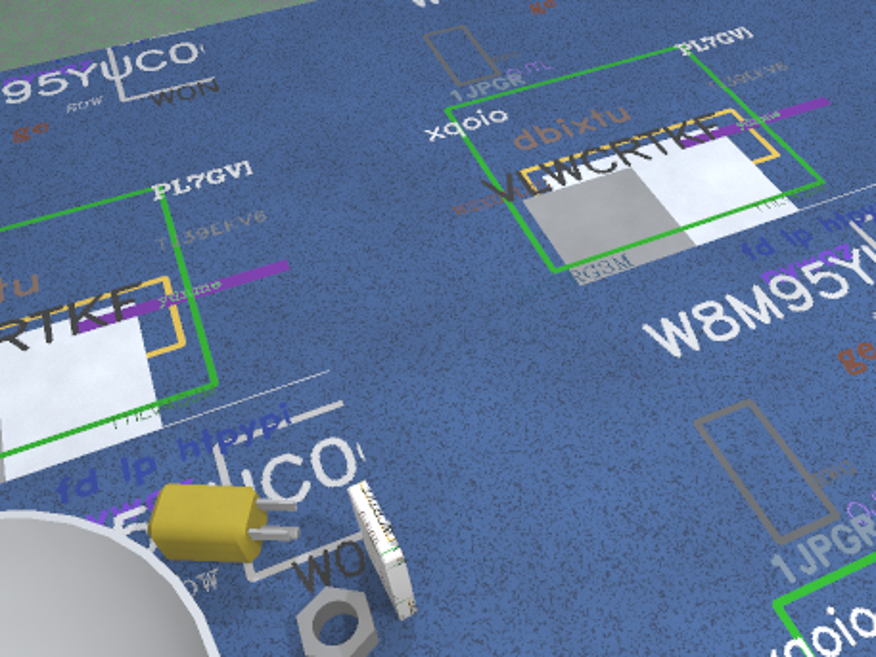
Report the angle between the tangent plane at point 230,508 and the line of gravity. Roughly 89°
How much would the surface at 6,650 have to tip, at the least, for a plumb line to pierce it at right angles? Roughly 31°
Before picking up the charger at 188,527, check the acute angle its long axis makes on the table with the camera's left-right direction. Roughly 5°
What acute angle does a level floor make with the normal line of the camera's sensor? Roughly 50°
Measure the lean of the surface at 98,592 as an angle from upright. Roughly 43°
